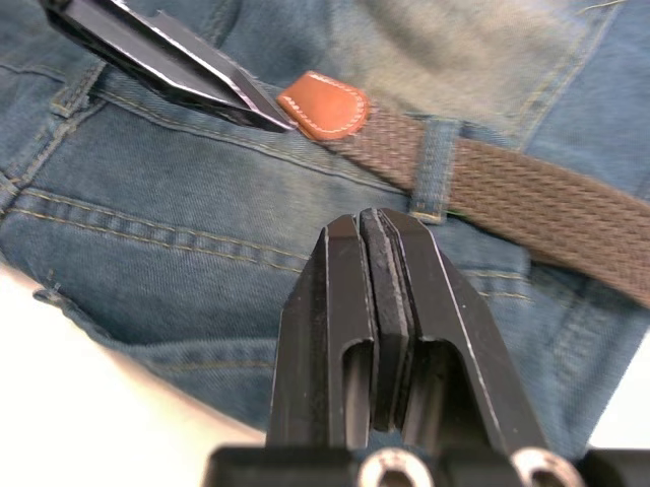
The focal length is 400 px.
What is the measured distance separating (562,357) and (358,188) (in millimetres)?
78

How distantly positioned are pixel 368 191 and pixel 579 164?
0.069 metres

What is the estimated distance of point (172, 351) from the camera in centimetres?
11.5

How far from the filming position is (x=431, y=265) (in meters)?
0.068

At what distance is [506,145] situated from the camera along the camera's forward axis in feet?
0.424

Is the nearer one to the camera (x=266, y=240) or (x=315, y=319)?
(x=315, y=319)

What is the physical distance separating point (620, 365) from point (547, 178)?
0.187 feet

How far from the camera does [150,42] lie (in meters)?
0.123

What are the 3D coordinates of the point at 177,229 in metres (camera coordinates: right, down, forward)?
(-0.051, -0.003, 0.137)

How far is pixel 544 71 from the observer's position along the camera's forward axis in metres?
0.157

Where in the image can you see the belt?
[548,213]

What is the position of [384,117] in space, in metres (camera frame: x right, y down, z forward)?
(0.021, -0.043, 0.139)

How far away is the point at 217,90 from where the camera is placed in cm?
12.8

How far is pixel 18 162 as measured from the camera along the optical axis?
0.137 m

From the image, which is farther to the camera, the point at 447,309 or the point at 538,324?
the point at 538,324

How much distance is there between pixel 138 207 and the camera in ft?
0.454
